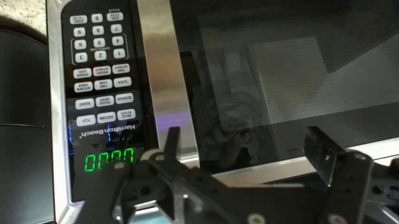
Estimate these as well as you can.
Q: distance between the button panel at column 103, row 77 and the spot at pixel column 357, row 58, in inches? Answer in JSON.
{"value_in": 11.5}
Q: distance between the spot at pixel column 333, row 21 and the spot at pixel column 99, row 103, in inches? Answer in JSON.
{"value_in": 11.5}
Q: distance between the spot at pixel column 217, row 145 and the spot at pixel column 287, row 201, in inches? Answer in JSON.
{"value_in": 5.2}
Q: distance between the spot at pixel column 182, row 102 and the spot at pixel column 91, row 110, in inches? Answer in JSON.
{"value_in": 3.7}
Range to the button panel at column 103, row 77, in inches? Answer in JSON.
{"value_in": 9.1}
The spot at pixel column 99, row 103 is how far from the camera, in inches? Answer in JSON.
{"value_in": 8.9}
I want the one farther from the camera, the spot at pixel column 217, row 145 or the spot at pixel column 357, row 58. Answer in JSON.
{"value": "spot at pixel column 357, row 58"}
